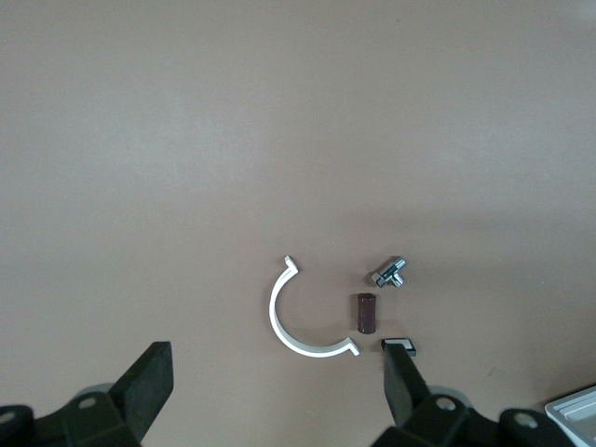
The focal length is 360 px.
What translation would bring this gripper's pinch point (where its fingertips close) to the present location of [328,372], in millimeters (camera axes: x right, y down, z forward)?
(57, 187, 457)

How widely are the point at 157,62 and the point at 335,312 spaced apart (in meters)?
0.485

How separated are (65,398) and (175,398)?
0.622ft

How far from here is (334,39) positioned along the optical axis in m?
0.547

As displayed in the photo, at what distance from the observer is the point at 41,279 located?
0.591 metres

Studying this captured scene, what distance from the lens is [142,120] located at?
0.558 metres

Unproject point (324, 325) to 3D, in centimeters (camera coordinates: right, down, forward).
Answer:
(4.0, 16.5, 61.0)

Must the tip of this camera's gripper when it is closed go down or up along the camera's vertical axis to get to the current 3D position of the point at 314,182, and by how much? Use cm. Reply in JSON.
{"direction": "up", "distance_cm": 13.3}

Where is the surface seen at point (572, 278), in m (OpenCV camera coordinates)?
(0.461, 0.087, 0.607)

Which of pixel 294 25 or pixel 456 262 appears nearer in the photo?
pixel 294 25

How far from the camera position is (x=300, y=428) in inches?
25.01

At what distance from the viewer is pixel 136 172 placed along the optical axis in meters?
0.570

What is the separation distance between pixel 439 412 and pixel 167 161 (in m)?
0.552

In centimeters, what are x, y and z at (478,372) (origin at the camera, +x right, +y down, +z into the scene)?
(31.0, 25.5, 62.7)

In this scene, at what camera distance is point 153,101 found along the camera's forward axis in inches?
21.85

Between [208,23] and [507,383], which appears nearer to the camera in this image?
[208,23]

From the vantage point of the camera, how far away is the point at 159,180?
22.52 inches

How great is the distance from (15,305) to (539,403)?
92.1cm

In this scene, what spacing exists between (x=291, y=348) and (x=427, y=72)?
49.9 centimetres

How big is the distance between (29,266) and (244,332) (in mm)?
369

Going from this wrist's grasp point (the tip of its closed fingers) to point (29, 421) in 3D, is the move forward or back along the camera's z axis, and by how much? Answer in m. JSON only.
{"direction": "back", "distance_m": 0.066}

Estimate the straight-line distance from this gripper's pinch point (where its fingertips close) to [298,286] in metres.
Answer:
0.437

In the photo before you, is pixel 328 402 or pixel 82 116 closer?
pixel 82 116

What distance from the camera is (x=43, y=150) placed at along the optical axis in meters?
0.562

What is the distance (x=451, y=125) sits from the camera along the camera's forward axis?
1.865 feet
